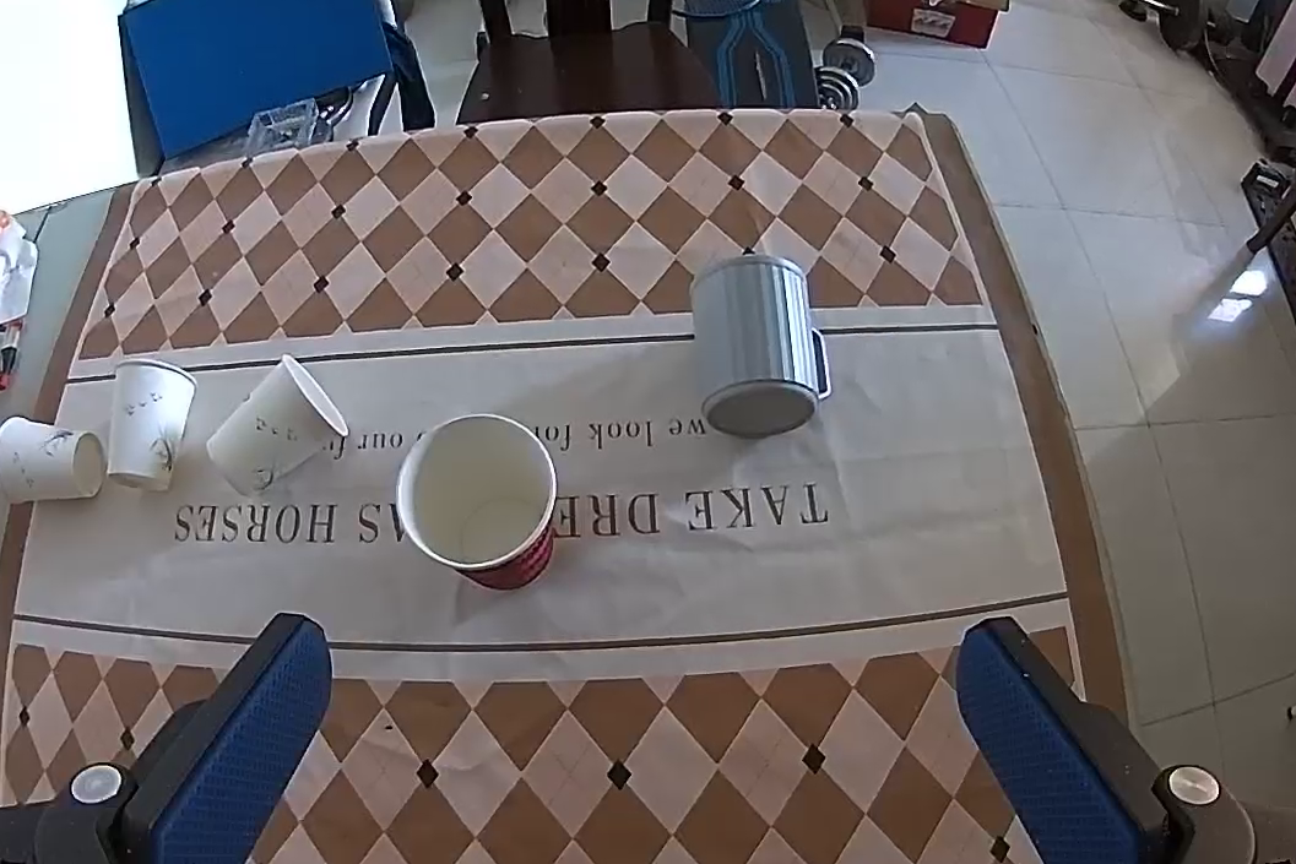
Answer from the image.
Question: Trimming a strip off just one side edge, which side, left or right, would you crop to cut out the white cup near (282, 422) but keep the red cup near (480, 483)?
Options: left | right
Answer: left

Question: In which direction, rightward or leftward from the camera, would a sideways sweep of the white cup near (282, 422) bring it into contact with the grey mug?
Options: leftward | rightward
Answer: rightward

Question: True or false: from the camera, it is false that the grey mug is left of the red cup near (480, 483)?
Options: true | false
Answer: true

